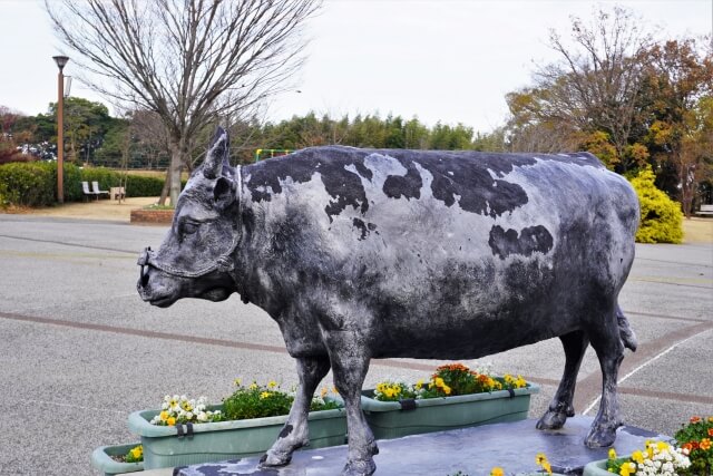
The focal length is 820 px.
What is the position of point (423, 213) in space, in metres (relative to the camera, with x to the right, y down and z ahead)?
(0.28, -0.10, 3.45)

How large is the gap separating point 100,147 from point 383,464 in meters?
58.5

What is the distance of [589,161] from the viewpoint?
4.21 metres

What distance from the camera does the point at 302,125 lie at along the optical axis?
148 feet

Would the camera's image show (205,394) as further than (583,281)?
Yes

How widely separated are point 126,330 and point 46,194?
22.4 metres

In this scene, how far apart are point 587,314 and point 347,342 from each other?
130 cm

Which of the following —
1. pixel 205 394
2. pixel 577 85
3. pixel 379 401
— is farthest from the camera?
pixel 577 85

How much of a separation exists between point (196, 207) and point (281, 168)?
1.28ft

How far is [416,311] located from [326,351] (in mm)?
412

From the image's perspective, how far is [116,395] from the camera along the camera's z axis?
6297 mm

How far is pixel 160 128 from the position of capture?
120ft

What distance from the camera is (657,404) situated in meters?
6.48

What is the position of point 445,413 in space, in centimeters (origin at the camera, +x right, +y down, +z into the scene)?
(53, 105, 490)

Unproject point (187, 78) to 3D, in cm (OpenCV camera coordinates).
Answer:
(-531, -501, 2573)

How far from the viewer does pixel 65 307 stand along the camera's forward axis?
1005cm

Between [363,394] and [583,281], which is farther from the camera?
[363,394]

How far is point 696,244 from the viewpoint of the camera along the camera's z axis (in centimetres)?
2781

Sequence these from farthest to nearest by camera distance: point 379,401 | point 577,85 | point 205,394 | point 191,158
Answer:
point 577,85 > point 191,158 > point 205,394 > point 379,401

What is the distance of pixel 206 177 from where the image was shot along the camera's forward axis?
3311 mm

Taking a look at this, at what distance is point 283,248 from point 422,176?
70 cm

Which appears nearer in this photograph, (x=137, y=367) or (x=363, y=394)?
(x=363, y=394)

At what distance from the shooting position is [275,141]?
39625mm
